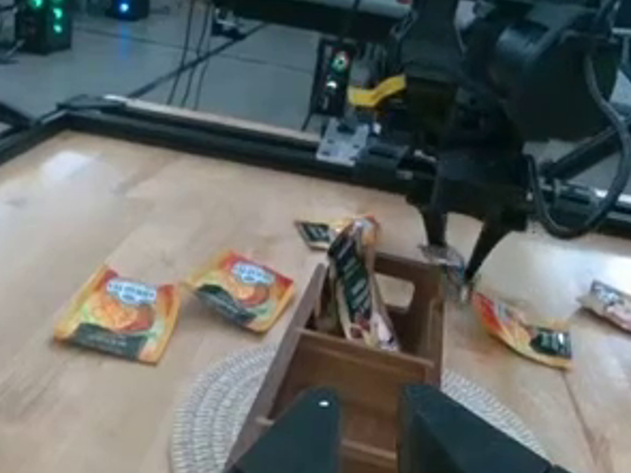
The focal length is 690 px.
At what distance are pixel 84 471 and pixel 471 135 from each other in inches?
13.12

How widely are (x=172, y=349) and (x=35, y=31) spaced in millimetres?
3651

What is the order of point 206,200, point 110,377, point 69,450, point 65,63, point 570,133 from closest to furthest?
point 69,450
point 110,377
point 570,133
point 206,200
point 65,63

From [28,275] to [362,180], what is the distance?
381mm

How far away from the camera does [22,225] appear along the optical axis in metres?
0.53

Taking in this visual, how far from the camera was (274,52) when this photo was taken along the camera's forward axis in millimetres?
3673

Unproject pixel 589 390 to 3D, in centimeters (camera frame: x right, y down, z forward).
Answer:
(17.9, 10.1, 45.2)

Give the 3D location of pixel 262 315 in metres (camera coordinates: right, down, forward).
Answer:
(-0.036, 0.053, 0.462)

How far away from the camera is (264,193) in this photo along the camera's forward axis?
2.218 ft

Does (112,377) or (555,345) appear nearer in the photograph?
(112,377)

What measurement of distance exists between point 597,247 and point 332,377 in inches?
18.60

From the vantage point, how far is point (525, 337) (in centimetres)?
49.8

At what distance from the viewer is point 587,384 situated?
0.46 meters

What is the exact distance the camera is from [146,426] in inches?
13.68

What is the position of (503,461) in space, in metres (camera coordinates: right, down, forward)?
(0.021, 0.025, 0.076)

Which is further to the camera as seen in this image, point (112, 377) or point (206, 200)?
point (206, 200)

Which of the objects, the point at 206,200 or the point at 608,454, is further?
the point at 206,200

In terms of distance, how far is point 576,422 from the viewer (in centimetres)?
41.6

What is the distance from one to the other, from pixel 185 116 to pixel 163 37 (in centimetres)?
376.3

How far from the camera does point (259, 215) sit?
0.63m

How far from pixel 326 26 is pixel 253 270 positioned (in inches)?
31.24

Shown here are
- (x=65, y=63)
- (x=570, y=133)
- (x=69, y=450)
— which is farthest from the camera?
(x=65, y=63)

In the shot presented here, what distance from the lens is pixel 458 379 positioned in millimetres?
434
